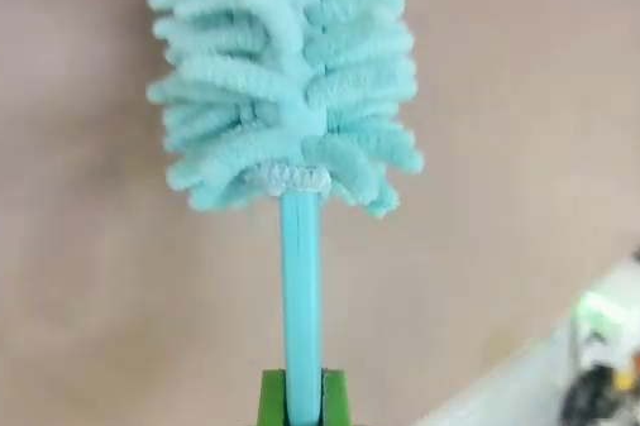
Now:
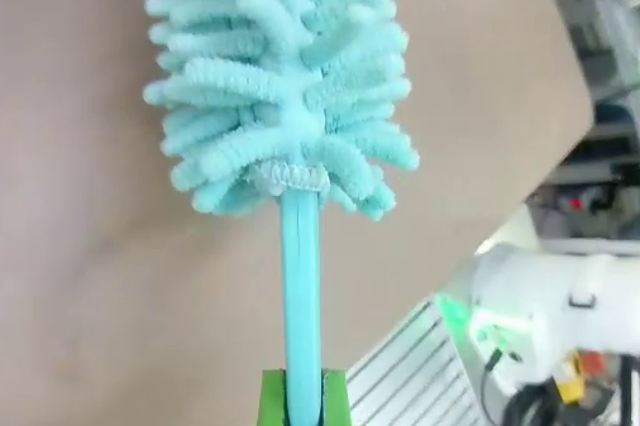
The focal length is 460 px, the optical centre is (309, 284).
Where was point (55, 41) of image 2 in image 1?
[509, 36]
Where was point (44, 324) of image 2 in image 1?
[462, 236]
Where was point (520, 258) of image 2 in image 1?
[628, 266]
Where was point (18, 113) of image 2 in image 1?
[486, 79]
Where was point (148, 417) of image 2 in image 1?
[483, 317]
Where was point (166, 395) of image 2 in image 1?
[496, 304]
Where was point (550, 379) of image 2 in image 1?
[612, 366]
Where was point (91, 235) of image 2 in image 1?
[502, 184]
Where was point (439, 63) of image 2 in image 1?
out of view
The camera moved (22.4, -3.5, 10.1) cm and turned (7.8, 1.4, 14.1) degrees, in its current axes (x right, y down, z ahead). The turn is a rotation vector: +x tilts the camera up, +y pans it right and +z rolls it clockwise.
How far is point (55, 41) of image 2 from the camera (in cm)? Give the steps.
Match in image 1: (509, 36)
Lens distortion: too large to triangulate
Depth by eye: about 19.1 cm
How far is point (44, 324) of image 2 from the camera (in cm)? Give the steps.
Match in image 1: (462, 236)
Lens distortion: too large to triangulate
Depth by eye: about 20.5 cm
